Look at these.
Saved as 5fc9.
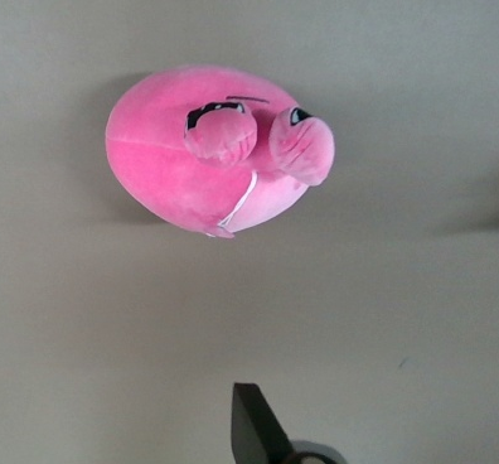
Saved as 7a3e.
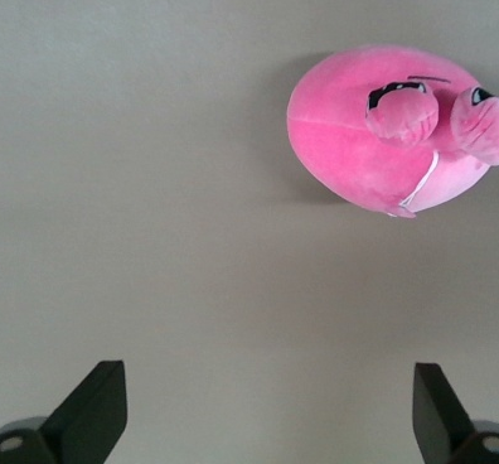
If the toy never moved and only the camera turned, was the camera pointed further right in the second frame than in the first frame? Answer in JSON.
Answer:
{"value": "no"}
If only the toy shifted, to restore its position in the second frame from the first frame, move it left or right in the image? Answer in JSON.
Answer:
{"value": "right"}
